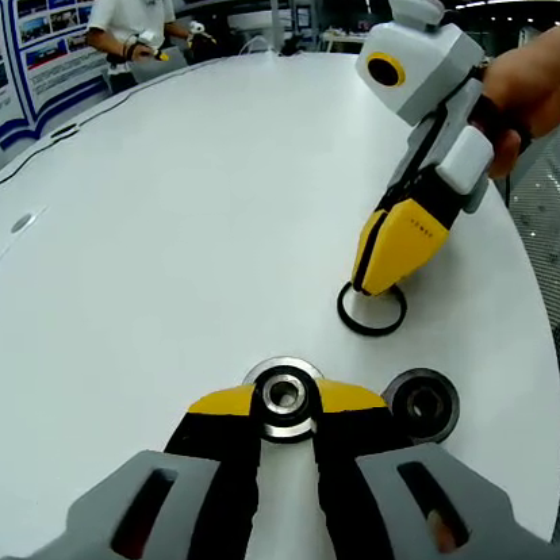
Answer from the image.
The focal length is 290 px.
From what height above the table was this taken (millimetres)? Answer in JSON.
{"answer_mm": 151}

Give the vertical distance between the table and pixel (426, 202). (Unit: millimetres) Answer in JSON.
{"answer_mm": 74}

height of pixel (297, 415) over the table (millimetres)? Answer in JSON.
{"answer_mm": 18}

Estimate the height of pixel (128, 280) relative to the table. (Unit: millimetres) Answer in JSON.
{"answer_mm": 0}

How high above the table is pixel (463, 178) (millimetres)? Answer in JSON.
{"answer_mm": 88}

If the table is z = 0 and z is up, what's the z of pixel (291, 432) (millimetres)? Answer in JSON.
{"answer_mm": 18}

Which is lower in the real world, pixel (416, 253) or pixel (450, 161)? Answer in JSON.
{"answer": "pixel (416, 253)"}

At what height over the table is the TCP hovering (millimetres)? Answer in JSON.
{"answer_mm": 28}

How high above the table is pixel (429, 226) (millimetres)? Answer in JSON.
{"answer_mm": 66}

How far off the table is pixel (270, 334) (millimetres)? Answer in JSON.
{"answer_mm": 0}

